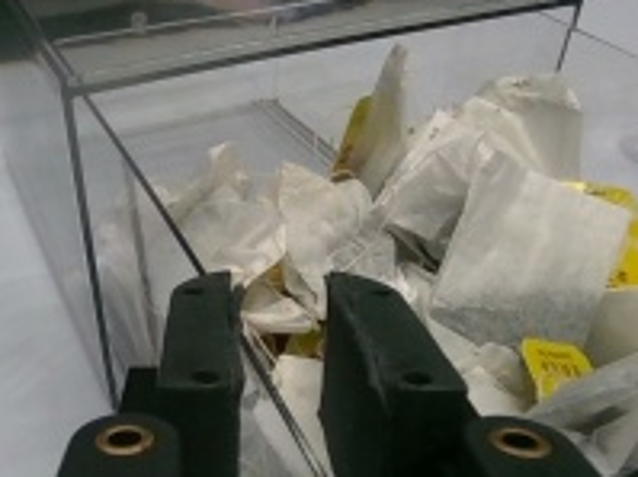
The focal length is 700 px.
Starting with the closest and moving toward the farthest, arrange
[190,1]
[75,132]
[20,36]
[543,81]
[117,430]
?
[117,430], [75,132], [20,36], [543,81], [190,1]

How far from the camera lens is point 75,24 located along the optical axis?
0.319m

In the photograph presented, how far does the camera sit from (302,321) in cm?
17.6

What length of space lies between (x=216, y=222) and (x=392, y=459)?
0.431 ft

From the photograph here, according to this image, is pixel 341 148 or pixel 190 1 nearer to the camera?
pixel 341 148

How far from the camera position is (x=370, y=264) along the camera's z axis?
193 millimetres

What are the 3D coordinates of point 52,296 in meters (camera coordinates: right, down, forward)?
(-0.104, 0.022, 0.260)

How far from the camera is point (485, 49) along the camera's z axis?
219 mm

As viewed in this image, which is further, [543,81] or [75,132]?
[543,81]

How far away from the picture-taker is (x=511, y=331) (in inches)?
7.36

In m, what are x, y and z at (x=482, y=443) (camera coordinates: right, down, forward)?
(0.016, 0.021, 0.073)

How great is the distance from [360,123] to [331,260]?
0.051 m

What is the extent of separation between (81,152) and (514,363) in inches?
4.60

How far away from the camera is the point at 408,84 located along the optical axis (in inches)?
8.63

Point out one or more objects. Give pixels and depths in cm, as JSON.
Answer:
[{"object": "tea bags", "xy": [511, 244], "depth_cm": 18.7}]

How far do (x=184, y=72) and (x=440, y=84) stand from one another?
0.298ft

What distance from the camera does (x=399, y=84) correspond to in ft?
0.674

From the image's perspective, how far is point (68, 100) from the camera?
0.496 ft
